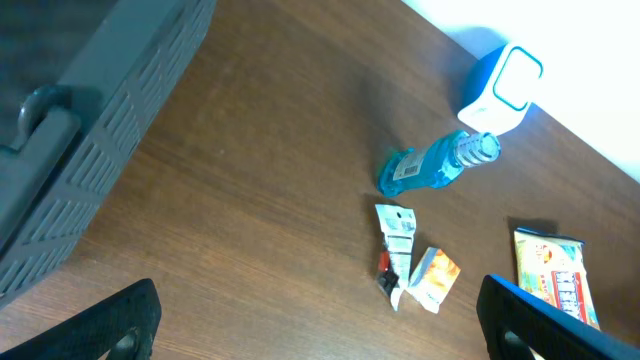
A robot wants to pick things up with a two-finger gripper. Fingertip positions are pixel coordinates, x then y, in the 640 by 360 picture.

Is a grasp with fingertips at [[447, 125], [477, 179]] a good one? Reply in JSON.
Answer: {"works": true}

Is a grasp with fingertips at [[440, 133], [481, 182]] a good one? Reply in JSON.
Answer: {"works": true}

